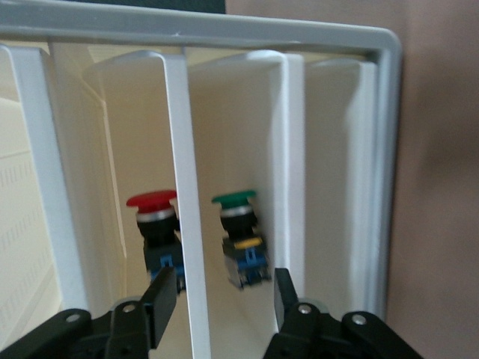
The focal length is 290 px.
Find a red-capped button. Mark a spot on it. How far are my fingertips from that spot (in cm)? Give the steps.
Where the fingertips would meet: at (223, 292), depth ≈ 16.4 cm
Red-capped button: at (155, 201), depth ≈ 19.8 cm
Forward = object depth - fingertip depth = 19.8 - 16.4 = 3.4 cm
Right of the fingertips ≈ -4.9 cm
Down from the fingertips ≈ -4.9 cm
Straight-line distance = √(forward² + right² + down²) = √(3.4² + (-4.9)² + (-4.9)²) = 7.7 cm
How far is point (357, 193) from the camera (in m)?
0.228
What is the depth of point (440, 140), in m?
0.183
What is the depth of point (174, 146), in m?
0.159
